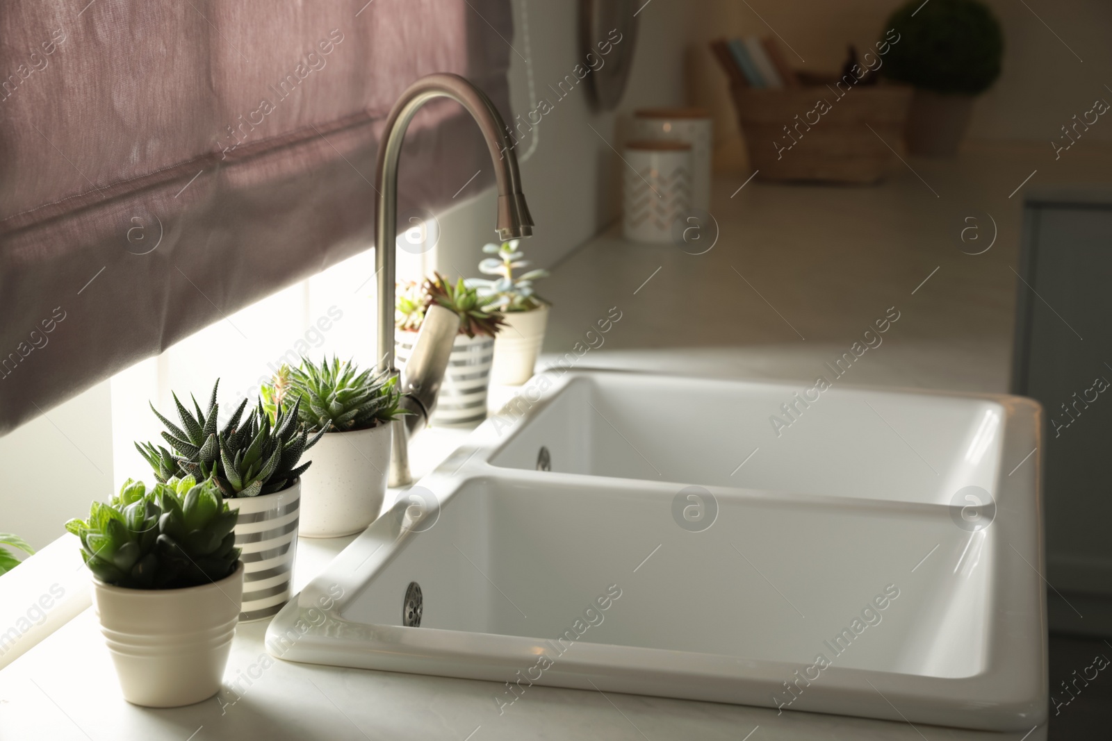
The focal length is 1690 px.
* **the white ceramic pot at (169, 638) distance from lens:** 1.01 m
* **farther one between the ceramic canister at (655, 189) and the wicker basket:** The wicker basket
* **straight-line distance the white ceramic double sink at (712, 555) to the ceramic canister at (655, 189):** 0.96 m
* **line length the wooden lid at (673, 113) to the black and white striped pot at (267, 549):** 1.30 m
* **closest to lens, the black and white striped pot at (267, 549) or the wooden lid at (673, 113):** The black and white striped pot
